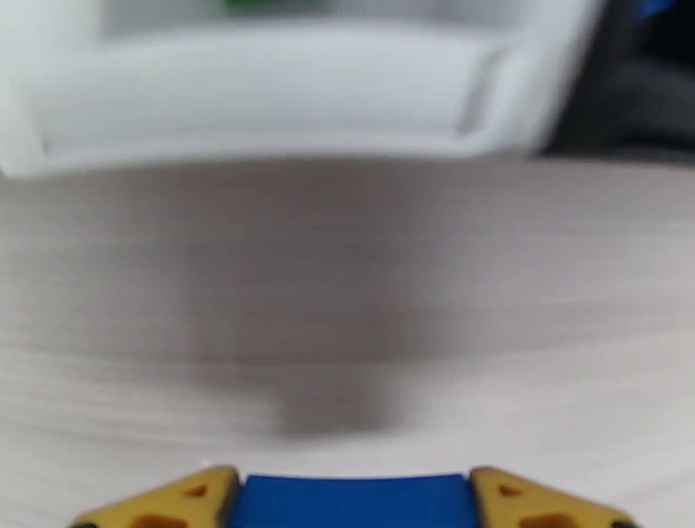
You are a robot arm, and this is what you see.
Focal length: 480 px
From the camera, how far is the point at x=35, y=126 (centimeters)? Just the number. 7.8
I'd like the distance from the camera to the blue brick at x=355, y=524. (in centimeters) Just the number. 7.6
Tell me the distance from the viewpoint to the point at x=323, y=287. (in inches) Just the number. 4.9
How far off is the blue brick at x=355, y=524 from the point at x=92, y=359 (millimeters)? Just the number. 91
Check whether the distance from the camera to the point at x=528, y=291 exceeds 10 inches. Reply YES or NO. NO
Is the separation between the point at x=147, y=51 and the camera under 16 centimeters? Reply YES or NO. YES
